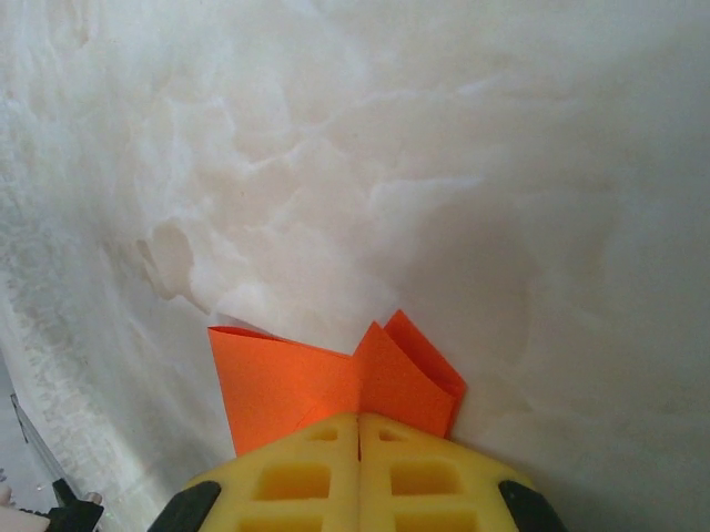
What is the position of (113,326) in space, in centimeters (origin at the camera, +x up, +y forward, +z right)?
(-2.5, 19.6, -10.9)

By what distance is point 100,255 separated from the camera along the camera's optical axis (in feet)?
0.600

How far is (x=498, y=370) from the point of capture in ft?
0.222

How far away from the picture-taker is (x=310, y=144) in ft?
0.270

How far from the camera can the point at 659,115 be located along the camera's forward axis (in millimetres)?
46

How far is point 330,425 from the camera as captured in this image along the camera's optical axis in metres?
0.084

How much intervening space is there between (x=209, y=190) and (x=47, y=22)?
109 mm

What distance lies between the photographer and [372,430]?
3.18 inches

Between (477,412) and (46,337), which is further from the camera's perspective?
(46,337)

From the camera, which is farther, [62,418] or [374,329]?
[62,418]

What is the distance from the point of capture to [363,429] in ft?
0.267

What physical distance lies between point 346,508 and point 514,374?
0.031m

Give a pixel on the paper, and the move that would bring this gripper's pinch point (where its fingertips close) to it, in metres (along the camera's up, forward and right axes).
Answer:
[288,382], offset (0.008, 0.013, -0.017)

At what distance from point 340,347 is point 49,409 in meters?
0.427

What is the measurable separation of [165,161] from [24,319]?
33.0 cm

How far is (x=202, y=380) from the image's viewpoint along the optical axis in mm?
145

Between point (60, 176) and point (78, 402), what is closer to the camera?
point (60, 176)

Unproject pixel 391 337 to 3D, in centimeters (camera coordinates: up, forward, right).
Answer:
(-1.2, 8.0, 0.7)
